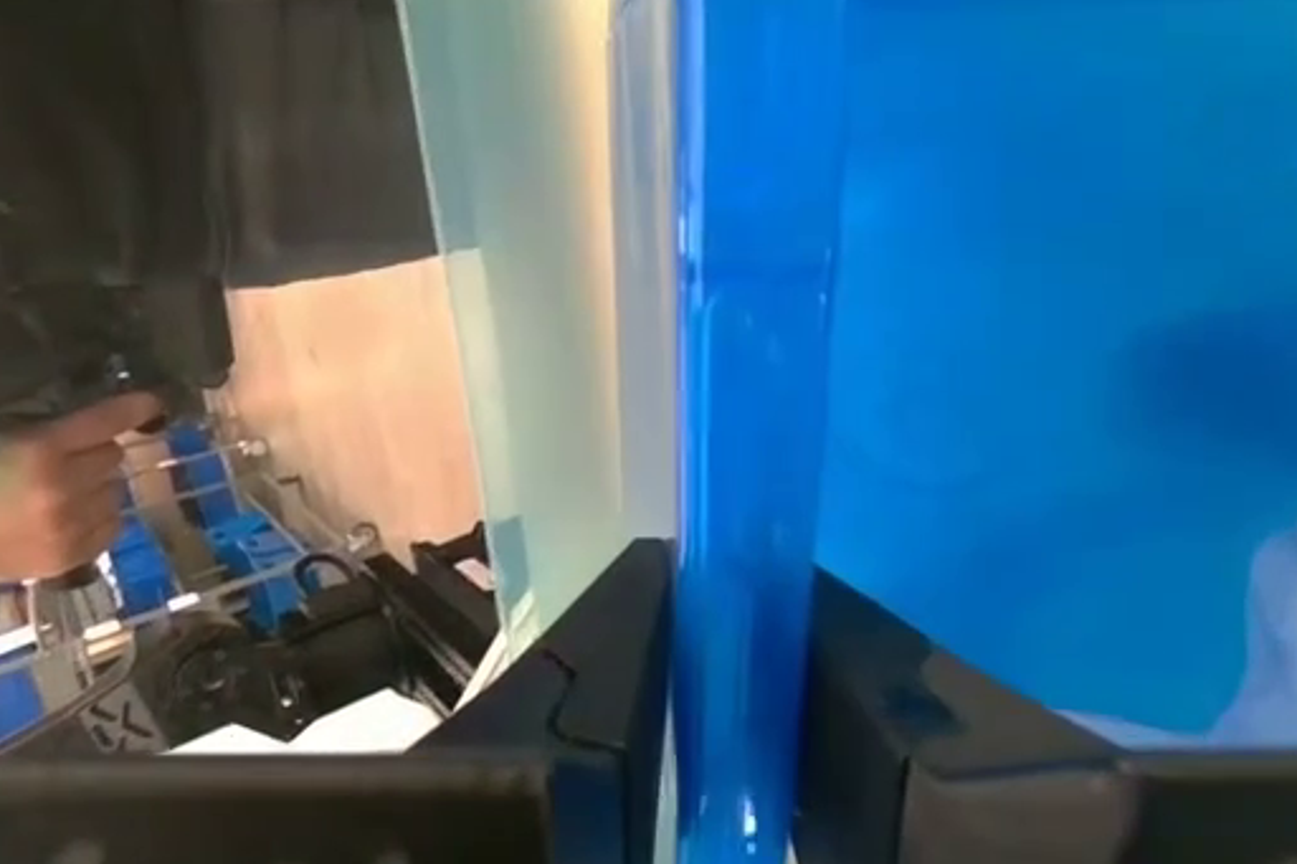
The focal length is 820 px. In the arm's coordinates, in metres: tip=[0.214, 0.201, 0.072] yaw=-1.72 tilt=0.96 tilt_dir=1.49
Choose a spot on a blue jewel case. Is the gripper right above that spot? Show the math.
Blue jewel case: at (1042, 366)
Where the gripper would land: (1039, 439)
Gap right in the image ~ -0.003 m
Gap up in the image ~ 0.014 m
Image right, in the arm's axes = (cos(yaw), sin(yaw)) = (cos(-1.72), sin(-1.72)) = (-0.149, -0.989)
Image up, in the arm's axes = (-sin(yaw), cos(yaw)) = (0.989, -0.149)
Move = gap right * image right + gap up * image up = -0.003 * (-0.149, -0.989) + 0.014 * (0.989, -0.149) = (0.014, 0.001) m
New position = tip + move = (0.214, 0.201) + (0.014, 0.001) = (0.228, 0.202) m
Distance to move = sqrt(0.014**2 + 0.001**2) = 0.014 m
Lined up (within 0.02 m)? 0.014 < 0.02, so yes
